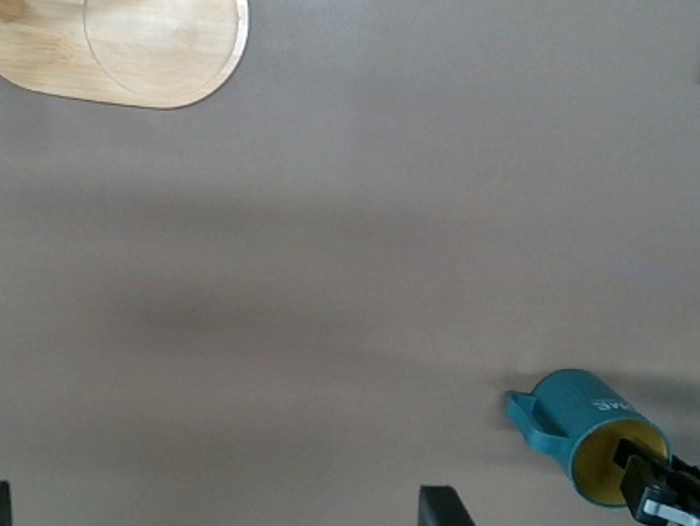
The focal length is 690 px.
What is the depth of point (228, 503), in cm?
64.6
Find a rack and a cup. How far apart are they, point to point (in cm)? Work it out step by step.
Rack: at (116, 13), depth ≈ 53.3 cm
Cup: at (586, 432), depth ≈ 52.6 cm
Offset in the image plane ≈ 48.5 cm
Depth offset = 53.3 - 52.6 = 0.7 cm
Straight-line distance = √(offset in the image plane² + depth offset²) = √(48.5² + 0.7²) = 48.5 cm
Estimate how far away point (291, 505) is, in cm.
64.8
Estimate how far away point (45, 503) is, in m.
0.644
